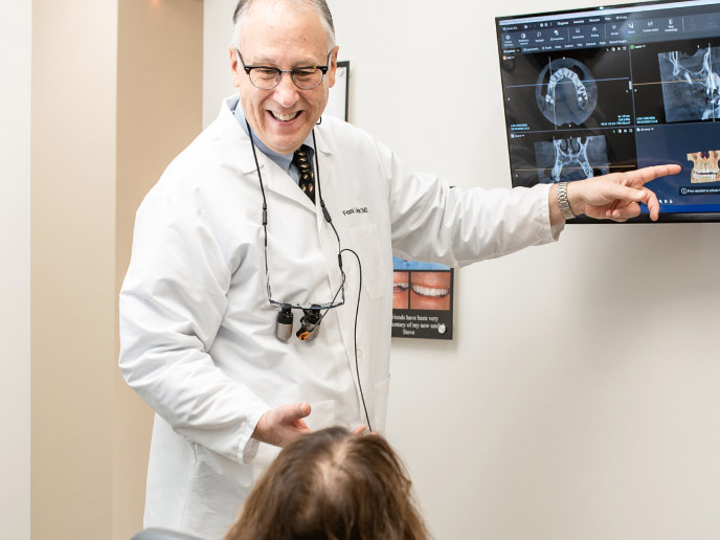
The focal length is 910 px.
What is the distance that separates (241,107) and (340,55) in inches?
38.0

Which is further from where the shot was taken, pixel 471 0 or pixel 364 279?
pixel 471 0

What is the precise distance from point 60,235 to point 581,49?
2.59 m

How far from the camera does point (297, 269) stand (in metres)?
1.96

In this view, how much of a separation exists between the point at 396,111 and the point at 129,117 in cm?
159

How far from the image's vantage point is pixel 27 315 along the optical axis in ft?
8.57

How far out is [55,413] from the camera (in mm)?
3963

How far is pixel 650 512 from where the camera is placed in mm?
2403

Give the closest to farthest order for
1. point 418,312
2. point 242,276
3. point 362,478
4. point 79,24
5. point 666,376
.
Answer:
point 362,478
point 242,276
point 666,376
point 418,312
point 79,24

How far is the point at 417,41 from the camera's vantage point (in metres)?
2.77

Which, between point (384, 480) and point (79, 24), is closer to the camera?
point (384, 480)

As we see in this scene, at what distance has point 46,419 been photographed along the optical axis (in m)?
3.94

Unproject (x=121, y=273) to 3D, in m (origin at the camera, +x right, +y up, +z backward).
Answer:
(-1.02, -0.01, -3.96)

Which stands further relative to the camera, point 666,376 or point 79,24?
point 79,24

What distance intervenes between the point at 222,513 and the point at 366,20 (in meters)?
1.63

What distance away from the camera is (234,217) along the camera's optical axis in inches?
76.1

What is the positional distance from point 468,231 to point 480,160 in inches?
20.4

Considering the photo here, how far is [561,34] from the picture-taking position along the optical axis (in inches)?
86.8

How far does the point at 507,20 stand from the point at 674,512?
4.40 ft

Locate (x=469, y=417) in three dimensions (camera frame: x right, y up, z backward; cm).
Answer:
(33, -44, -274)

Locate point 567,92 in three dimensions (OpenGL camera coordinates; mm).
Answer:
(516, 440, -2232)

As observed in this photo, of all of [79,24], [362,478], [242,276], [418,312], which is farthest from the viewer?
[79,24]

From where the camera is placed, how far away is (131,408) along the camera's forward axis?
4.07 m
